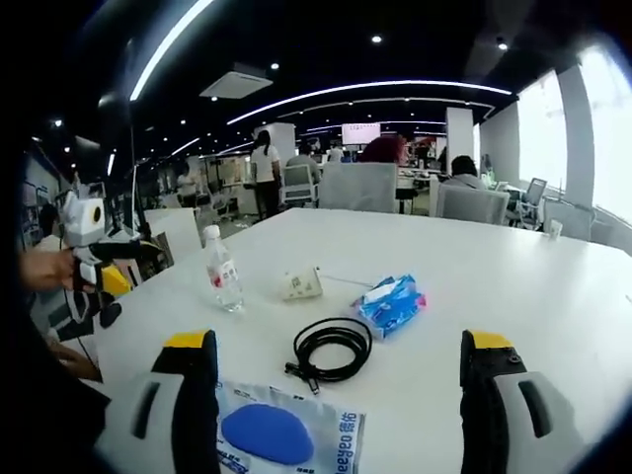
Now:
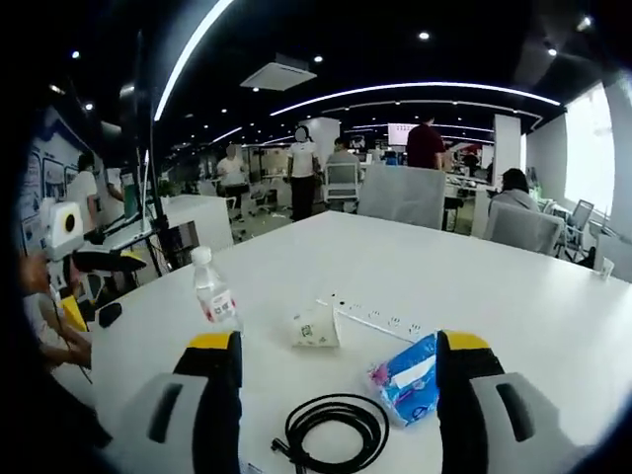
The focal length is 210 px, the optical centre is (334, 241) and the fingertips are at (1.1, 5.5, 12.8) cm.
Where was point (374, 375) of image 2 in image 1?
[354, 304]
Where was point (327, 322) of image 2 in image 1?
[311, 273]
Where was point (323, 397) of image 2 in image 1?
[319, 322]
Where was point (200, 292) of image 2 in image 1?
[211, 260]
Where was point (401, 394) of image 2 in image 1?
[375, 312]
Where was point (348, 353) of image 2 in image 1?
[329, 298]
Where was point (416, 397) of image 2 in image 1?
[387, 313]
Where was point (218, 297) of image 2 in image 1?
[226, 264]
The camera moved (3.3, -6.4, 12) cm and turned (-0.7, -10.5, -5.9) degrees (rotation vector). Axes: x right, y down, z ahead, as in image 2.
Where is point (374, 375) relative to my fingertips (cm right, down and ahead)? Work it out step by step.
Same point in image 1: (354, 304)
Lens distortion: too large to triangulate
Estimated depth ≈ 24.5 cm
Right of the camera ≈ 5.6 cm
Down from the camera ≈ 18.8 cm
Offset = (right, down, depth) - fingertips = (5.6, 18.8, 24.5) - (1.1, 5.5, 12.8) = (4.5, 13.3, 11.7) cm
Between the fingers? no
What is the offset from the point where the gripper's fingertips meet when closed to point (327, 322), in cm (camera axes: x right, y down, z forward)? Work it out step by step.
Same point in image 1: (311, 273)
Lens distortion: too large to triangulate
Estimated depth ≈ 29.1 cm
Right of the camera ≈ -0.9 cm
Down from the camera ≈ 12.0 cm
Offset = (right, down, depth) - fingertips = (-0.9, 12.0, 29.1) - (1.1, 5.5, 12.8) = (-2.0, 6.5, 16.3) cm
Between the fingers? no
